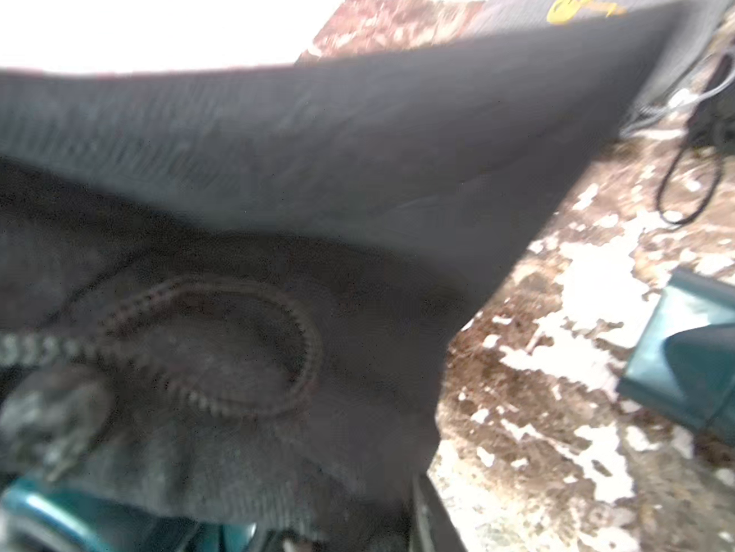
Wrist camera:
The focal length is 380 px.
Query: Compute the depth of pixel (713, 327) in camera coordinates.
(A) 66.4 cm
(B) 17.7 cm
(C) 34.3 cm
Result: (B)
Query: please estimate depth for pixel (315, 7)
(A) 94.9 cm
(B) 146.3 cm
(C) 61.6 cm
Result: (C)
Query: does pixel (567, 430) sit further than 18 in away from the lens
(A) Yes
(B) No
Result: (B)
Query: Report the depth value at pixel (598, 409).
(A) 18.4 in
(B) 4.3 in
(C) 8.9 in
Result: (C)
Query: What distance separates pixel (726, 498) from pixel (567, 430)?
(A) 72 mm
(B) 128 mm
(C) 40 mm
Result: (A)
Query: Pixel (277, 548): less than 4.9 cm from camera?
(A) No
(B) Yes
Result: (A)
